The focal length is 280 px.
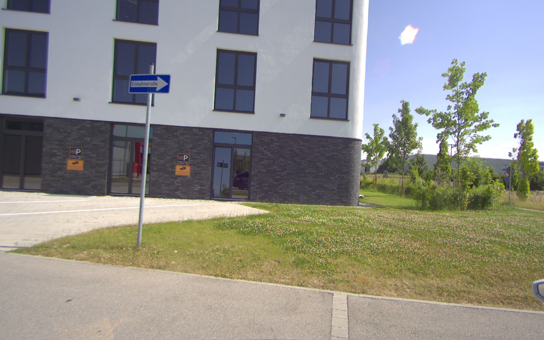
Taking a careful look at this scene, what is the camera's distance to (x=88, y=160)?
11157 mm

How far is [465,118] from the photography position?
12.4 meters

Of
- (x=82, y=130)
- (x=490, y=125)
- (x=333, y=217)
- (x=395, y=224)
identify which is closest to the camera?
(x=395, y=224)

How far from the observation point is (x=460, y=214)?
9505 mm

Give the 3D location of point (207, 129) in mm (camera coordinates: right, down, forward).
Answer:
(-2688, -1602, 11616)

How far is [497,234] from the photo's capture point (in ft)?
20.8

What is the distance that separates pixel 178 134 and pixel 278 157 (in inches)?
166

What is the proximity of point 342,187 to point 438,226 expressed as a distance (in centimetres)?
541

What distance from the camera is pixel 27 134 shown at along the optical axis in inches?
447

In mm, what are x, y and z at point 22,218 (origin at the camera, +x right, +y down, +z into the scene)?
(-5372, 996, 6066)

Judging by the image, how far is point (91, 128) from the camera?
11.2 meters

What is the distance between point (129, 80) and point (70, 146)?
8600 millimetres

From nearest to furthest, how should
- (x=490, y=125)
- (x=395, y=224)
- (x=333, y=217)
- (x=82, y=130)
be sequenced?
(x=395, y=224) → (x=333, y=217) → (x=82, y=130) → (x=490, y=125)

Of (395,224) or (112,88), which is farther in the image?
(112,88)

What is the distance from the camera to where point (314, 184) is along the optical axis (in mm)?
12102

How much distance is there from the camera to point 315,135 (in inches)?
475

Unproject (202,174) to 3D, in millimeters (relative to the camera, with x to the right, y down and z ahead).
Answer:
(-2893, 191, 11600)

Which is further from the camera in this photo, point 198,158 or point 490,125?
point 490,125

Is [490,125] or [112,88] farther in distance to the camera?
[490,125]

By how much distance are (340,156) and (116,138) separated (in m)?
9.48

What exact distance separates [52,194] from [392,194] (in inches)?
752

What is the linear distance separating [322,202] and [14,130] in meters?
12.6

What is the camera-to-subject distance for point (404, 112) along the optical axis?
2015 centimetres
